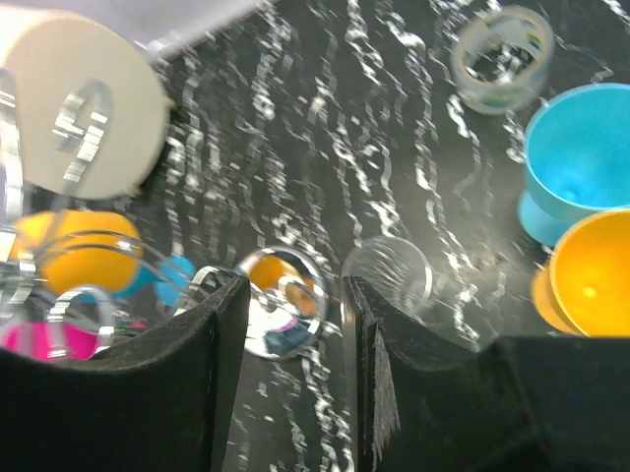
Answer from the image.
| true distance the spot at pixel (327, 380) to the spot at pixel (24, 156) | 446 mm |
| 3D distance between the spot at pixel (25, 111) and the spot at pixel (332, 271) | 404 mm |
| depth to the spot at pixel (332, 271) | 471 mm |
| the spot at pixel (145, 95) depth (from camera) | 568 mm |
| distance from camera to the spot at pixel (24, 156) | 457 mm |
